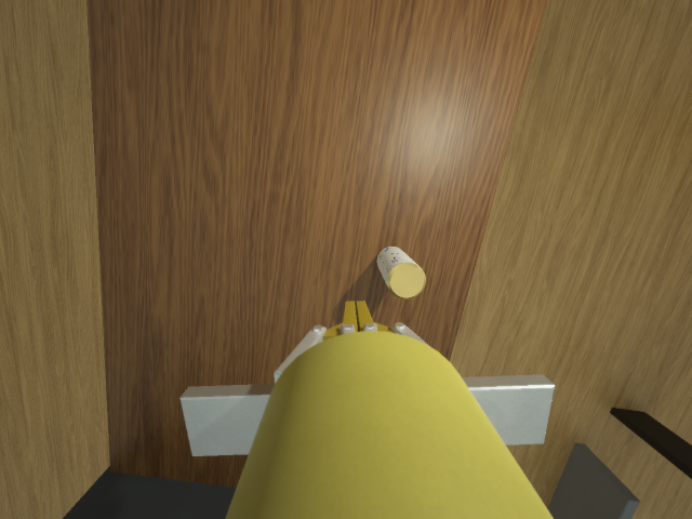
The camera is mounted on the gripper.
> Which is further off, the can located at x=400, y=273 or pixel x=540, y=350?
My answer is pixel x=540, y=350.
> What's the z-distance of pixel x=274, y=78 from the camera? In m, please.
0.42m, roughly.
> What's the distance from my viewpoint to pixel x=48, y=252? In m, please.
About 1.38m.
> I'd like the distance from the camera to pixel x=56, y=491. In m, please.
Roughly 1.73m from the viewpoint.
